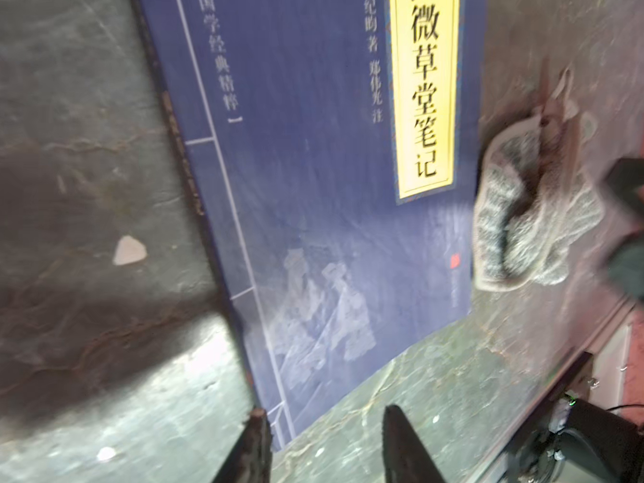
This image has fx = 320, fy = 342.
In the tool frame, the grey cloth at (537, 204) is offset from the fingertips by 14.1 cm right, 1.0 cm up and 14.0 cm forward.
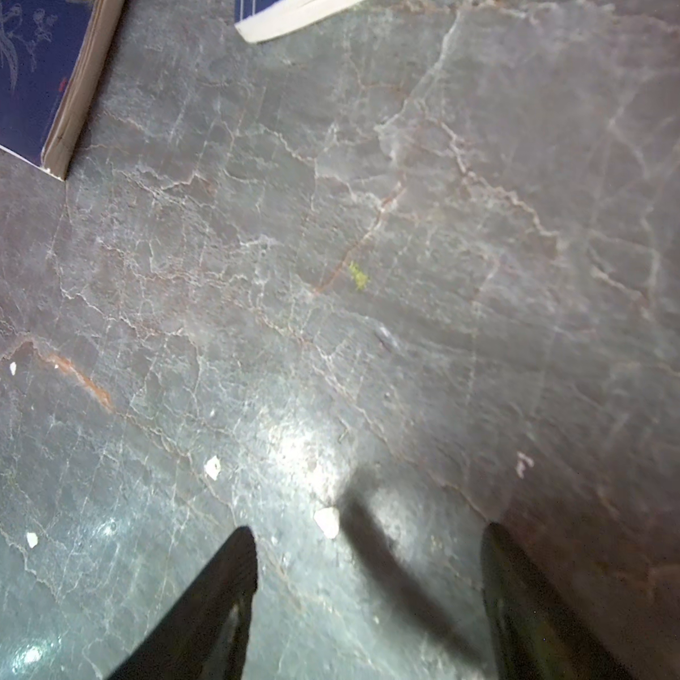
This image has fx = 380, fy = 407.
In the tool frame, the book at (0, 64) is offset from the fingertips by 18.4 cm left, 11.6 cm up and 16.1 cm forward.
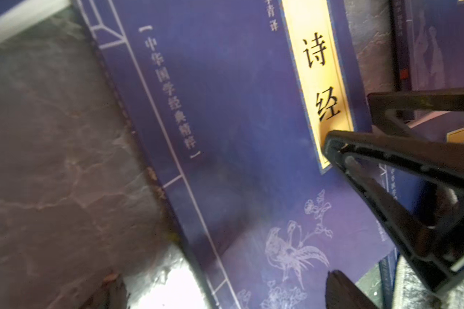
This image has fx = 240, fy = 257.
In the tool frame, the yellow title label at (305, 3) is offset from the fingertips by 4.1 cm right, 9.3 cm up and 8.2 cm forward.
